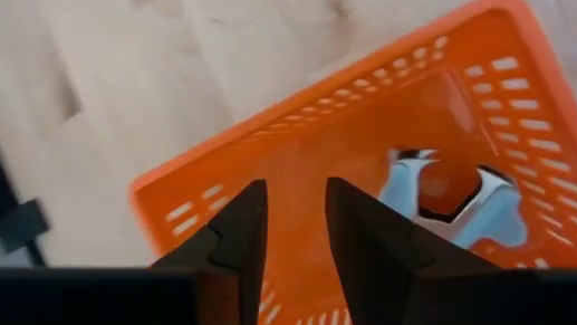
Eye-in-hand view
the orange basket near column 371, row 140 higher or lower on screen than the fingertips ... higher
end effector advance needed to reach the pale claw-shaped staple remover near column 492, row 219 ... 23 mm
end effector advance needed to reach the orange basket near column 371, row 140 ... 62 mm
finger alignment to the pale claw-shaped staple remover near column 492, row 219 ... right 81 mm / down 26 mm
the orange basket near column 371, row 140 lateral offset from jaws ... right 42 mm
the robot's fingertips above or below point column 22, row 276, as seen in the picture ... above
